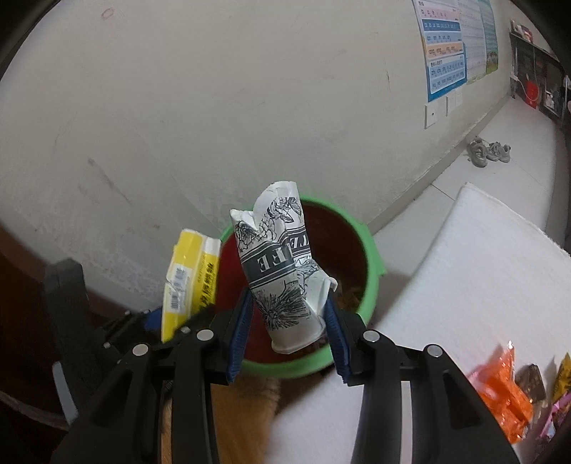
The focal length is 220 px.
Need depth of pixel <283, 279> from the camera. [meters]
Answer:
0.109 meters
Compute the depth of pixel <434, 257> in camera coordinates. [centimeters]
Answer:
22.7 centimeters
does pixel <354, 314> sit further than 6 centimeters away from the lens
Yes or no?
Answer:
Yes
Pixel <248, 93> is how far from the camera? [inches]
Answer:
11.2 inches
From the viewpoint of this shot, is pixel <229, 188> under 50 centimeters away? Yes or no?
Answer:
Yes
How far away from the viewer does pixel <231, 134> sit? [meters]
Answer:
0.321 meters
